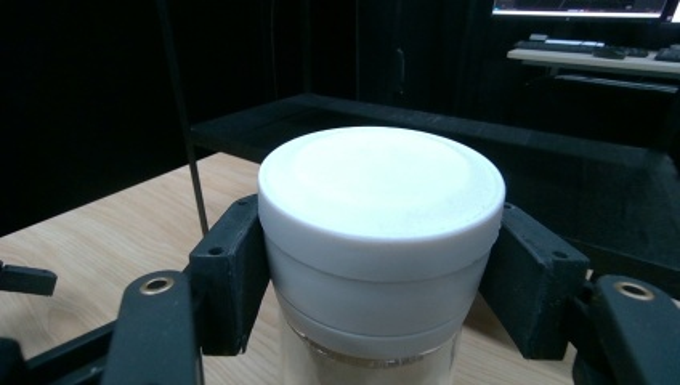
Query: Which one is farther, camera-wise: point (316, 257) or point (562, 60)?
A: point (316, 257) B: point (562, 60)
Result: B
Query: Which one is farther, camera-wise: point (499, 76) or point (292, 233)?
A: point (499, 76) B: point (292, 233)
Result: A
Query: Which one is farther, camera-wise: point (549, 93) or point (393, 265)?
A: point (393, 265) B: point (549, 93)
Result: B
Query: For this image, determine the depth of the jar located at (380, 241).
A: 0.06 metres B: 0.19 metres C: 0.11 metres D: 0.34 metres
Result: A
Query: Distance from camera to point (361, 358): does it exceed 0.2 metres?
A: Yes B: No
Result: B
